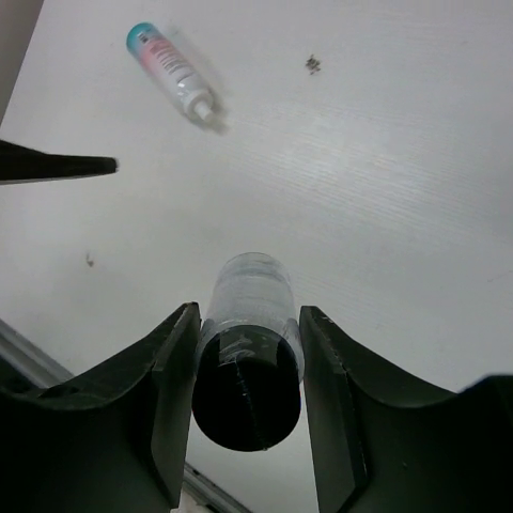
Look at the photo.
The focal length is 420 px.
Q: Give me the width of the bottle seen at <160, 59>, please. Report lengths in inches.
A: That'd be about 1.6 in.
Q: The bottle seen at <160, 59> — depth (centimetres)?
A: I'd estimate 47.0 cm.
